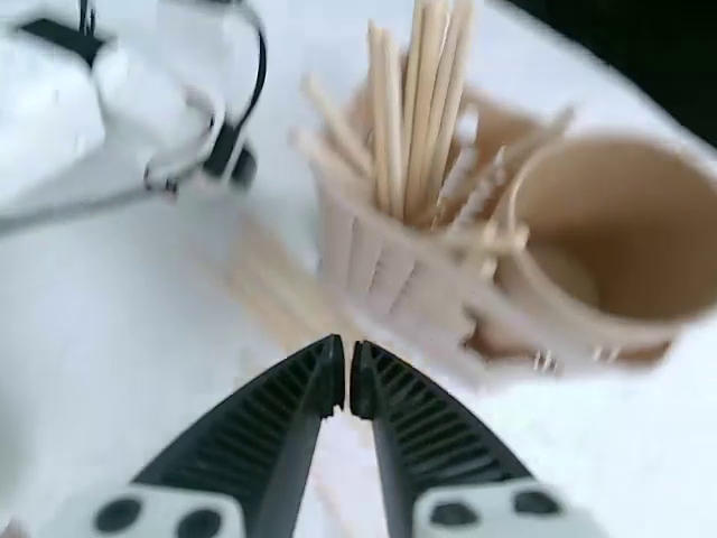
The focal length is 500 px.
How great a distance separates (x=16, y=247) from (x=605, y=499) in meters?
0.403

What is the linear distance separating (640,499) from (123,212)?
0.378m

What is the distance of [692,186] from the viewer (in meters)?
0.173

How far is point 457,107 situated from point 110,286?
248 mm

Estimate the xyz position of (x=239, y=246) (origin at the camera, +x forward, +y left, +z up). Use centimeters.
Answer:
(34.1, 8.8, 1.6)

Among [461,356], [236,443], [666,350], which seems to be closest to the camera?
[236,443]

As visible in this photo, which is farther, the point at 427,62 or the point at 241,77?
the point at 241,77

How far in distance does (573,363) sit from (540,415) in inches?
5.47

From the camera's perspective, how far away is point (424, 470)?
8.5cm

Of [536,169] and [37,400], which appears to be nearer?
[536,169]

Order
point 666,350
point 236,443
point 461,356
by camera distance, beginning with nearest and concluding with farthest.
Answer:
point 236,443
point 666,350
point 461,356

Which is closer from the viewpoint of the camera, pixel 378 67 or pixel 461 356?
pixel 378 67

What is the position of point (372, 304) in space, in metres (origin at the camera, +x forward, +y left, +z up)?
(0.306, -0.002, -0.021)

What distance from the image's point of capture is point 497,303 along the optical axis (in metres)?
0.190

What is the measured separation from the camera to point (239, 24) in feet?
1.316

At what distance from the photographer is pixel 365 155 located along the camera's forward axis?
0.206 metres

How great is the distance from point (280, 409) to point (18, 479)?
27.3 centimetres

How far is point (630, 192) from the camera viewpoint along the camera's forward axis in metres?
0.195

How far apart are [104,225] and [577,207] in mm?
292

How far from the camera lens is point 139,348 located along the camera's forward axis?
315 mm

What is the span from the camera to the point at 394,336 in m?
0.328

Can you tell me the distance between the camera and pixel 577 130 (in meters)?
0.393

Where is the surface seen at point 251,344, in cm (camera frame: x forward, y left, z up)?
(32.2, 7.5, -4.8)
